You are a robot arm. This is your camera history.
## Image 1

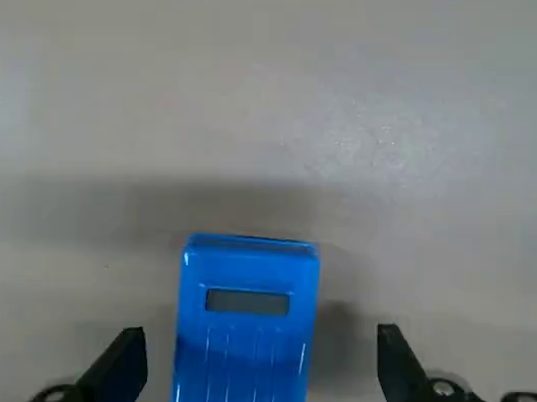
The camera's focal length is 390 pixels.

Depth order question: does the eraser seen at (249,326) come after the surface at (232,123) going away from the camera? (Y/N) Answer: N
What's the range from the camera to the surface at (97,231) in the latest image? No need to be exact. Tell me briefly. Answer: Somewhere near 7 in.
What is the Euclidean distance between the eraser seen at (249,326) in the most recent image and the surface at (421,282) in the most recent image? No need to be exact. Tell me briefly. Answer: About 3 in, straight-line.
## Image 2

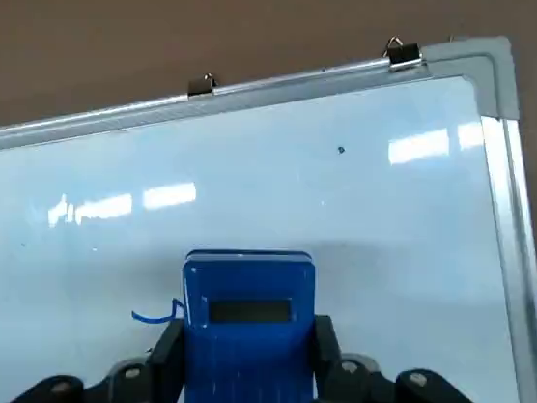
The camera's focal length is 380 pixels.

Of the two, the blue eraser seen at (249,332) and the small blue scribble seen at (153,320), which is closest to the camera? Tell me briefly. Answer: The blue eraser is nearer.
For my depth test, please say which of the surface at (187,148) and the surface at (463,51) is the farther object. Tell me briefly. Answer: The surface at (187,148) is more distant.
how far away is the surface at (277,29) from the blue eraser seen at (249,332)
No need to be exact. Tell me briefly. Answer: ~7 in
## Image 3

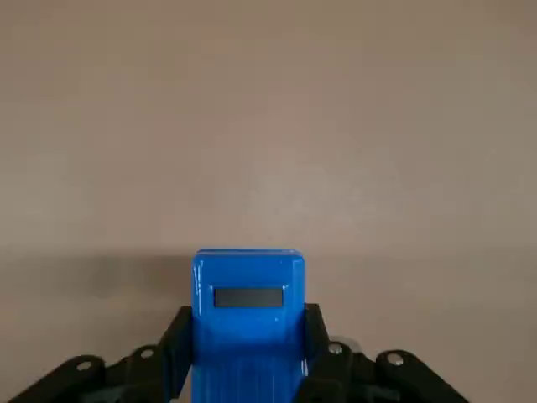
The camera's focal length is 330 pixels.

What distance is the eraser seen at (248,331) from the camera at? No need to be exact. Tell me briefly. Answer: The eraser seen at (248,331) sits about 6 in away.
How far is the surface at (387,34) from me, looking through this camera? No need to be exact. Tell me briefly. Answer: 11 in.
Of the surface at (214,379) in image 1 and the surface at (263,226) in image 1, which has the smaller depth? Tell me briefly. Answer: The surface at (214,379) in image 1 is closer to the camera.
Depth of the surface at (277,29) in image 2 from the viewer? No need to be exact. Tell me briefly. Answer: Around 9 in.
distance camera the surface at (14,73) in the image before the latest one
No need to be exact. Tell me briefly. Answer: I'd estimate 11 in.
